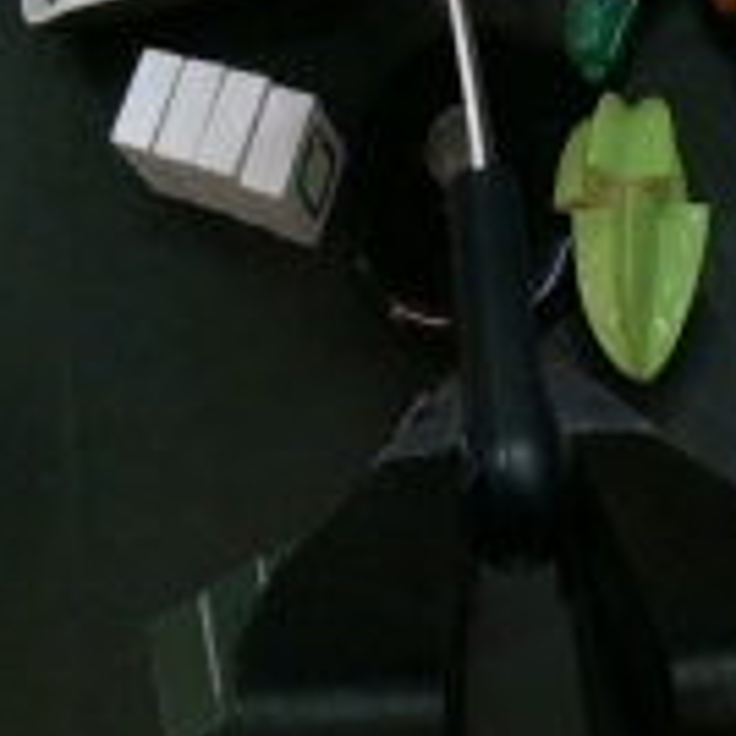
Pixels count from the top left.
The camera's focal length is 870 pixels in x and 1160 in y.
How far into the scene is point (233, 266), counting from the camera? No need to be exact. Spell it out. Sixteen inches
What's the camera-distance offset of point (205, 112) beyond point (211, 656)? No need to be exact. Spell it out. Three inches
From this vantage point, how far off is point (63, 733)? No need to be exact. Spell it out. Fourteen inches
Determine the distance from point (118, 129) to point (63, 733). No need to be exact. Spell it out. Eight inches
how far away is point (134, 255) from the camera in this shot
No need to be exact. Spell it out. Seventeen inches
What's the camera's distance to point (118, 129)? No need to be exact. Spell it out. Sixteen inches
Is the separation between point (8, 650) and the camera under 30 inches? Yes
